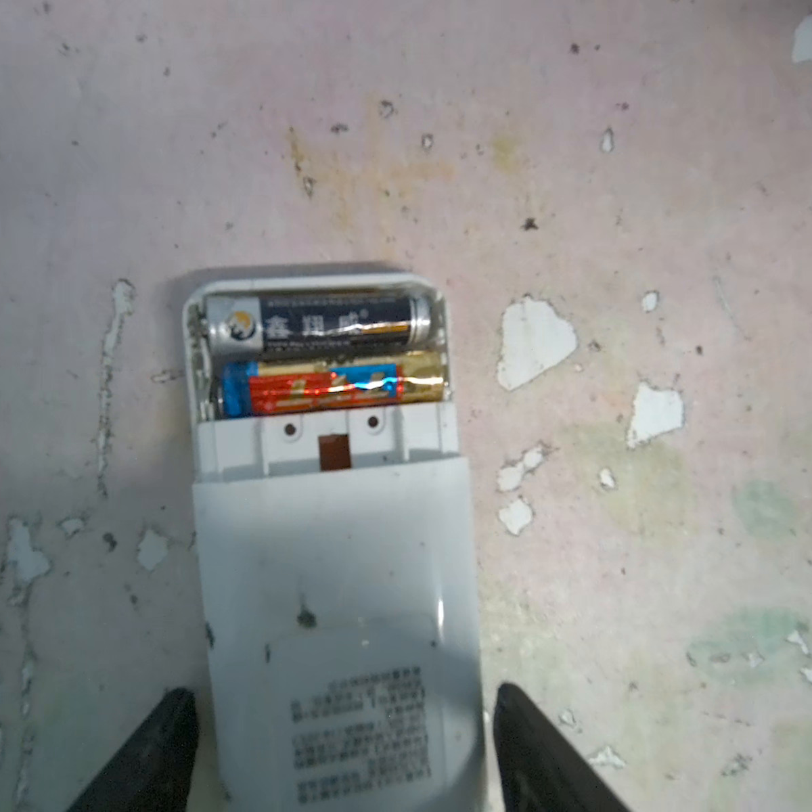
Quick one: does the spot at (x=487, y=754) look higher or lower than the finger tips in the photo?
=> lower
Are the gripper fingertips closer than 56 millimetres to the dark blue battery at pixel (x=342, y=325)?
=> no
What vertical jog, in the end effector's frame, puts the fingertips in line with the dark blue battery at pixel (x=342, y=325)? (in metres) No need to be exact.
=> 0.07 metres up
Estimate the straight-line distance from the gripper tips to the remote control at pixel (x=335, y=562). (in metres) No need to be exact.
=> approximately 0.03 metres
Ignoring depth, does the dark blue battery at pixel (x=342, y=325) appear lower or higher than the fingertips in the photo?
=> higher
